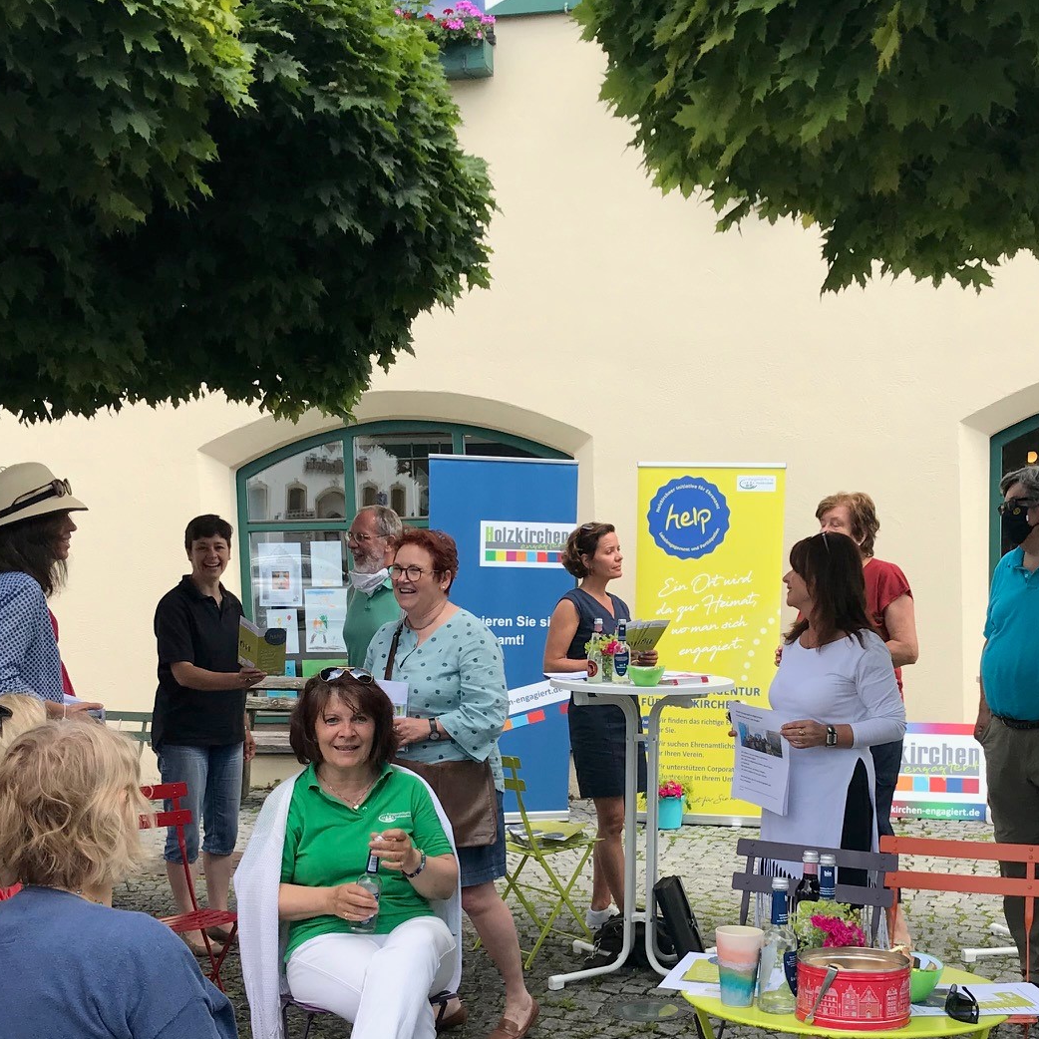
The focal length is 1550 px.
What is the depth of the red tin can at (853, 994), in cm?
347.5
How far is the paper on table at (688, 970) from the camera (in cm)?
393.2
